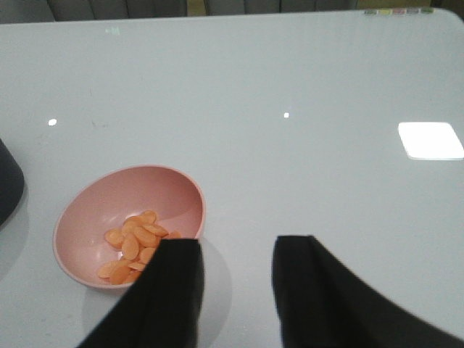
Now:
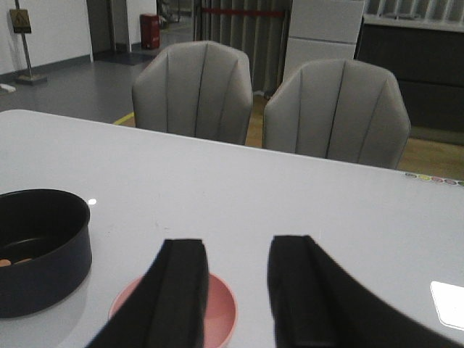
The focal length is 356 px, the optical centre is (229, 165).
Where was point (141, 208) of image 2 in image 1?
[72, 109]
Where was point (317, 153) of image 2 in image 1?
[269, 7]
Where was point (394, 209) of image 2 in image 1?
[356, 51]
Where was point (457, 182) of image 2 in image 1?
[419, 9]
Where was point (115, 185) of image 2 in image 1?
[36, 90]
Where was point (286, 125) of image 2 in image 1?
out of view
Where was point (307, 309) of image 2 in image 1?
on the gripper
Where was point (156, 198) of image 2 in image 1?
[87, 94]
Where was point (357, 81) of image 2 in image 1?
out of view
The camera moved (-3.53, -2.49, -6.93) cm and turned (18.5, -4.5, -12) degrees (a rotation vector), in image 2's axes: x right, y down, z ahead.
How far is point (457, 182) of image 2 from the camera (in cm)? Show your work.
Same point in image 1: (419, 9)
Lens distortion: small
Corrected for the turn = (419, 9) rotated by (-18.5, 4.5, 12) degrees = (459, 172)
Parallax in y = 172 - 182 = -10 px
Pixels from centre = 172 - 165 = 7 px
Depth = (focal length * move down - pixels from centre * move ahead) / parallax = (356 * (-2.49) - 7 * (-6.93)) / (-10) = (-886.44 - (-48.51)) / (-10) = -837.93 / (-10) = 83.8 cm
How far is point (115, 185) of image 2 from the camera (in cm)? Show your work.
Same point in image 1: (36, 90)
Lens distortion: small
Corrected for the turn = (36, 90) rotated by (-18.5, 4.5, 12) degrees = (83, 173)
Parallax in x = 83 - 115 = -32 px
Pixels from centre = 83 - 229 = -146 px
Depth = (focal length * move right - pixels from centre * move ahead) / parallax = (356 * (-3.53) - (-146) * (-6.93)) / (-32) = (-1256.68 - 1011.78) / (-32) = -2268.46 / (-32) = 70.9 cm
